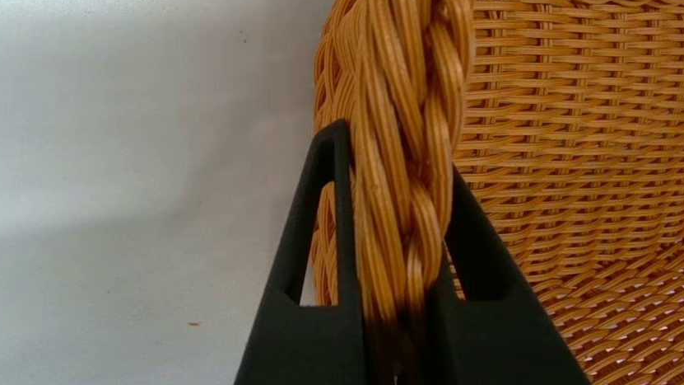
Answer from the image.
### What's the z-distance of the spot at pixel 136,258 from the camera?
That's 15.2 centimetres.

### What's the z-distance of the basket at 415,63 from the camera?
That's 7.5 centimetres.

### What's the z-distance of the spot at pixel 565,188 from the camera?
That's 19.0 centimetres.

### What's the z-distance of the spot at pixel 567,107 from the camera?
That's 17.9 centimetres.

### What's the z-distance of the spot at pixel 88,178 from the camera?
That's 13.8 centimetres.

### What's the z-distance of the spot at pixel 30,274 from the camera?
That's 13.9 centimetres.

